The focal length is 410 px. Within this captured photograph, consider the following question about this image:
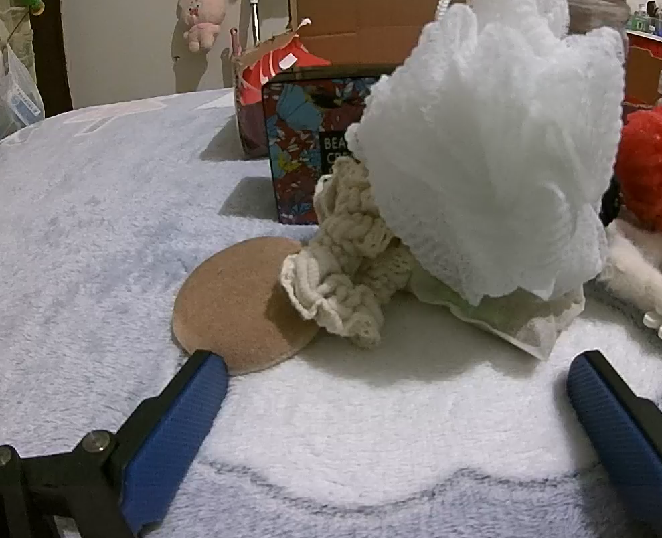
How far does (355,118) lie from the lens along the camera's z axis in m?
0.158

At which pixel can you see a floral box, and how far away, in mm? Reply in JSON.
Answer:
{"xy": [309, 148], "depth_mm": 168}

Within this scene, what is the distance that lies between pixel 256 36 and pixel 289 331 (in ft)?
4.340

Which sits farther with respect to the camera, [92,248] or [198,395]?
[92,248]

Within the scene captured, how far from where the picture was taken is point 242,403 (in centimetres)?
10.8

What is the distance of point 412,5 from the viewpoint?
397 mm

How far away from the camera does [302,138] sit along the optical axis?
166 mm

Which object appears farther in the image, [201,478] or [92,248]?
[92,248]

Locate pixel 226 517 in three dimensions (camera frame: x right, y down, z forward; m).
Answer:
(-0.026, 0.057, 0.081)

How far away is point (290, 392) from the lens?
0.359 ft

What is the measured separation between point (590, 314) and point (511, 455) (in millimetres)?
62

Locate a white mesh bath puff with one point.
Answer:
(490, 155)

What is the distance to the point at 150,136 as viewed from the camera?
0.331 m

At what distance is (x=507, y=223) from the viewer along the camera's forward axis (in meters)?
0.083

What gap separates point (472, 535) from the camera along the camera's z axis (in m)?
0.071

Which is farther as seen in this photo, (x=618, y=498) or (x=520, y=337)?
(x=520, y=337)

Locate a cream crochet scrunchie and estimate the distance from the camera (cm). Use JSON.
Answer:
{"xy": [343, 269], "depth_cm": 12.2}

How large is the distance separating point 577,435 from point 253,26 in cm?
139.6

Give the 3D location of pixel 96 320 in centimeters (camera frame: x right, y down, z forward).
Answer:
(-9.0, 2.1, 13.8)

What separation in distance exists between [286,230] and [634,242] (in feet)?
0.478
